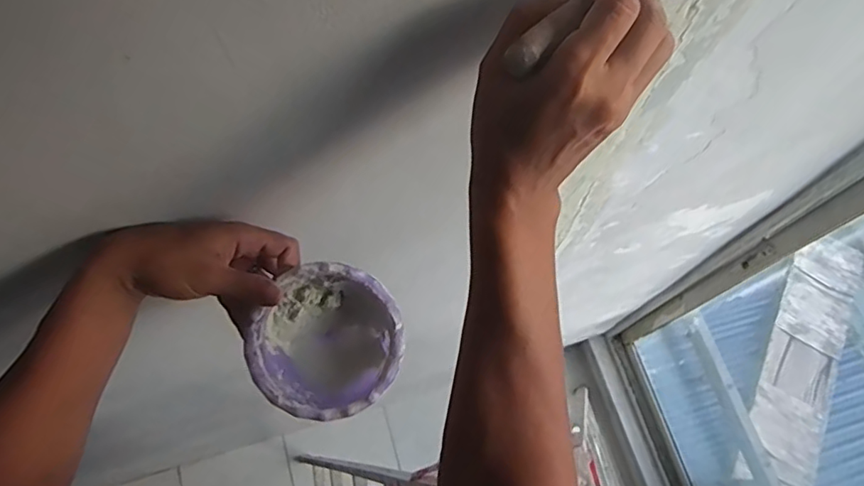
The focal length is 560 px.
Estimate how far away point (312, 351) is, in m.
0.463
